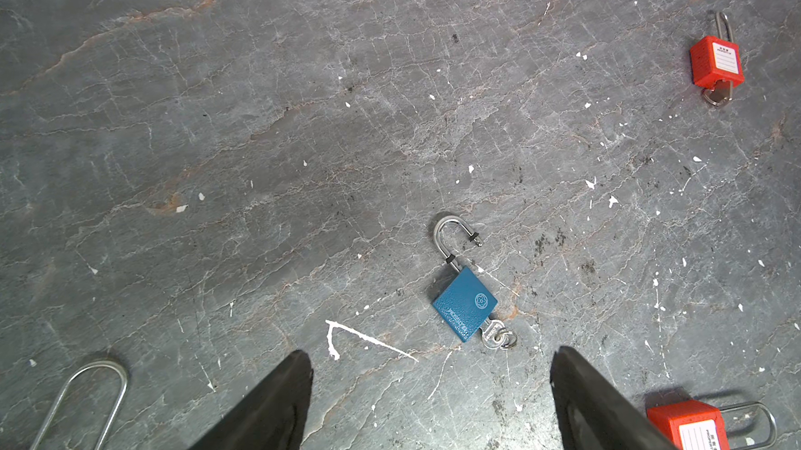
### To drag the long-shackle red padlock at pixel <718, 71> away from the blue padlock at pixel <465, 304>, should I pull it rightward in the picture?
Yes.

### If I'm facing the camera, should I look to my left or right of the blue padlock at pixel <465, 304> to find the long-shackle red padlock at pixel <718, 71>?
Left.

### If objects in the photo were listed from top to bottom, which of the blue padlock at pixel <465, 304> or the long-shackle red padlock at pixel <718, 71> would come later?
The blue padlock.

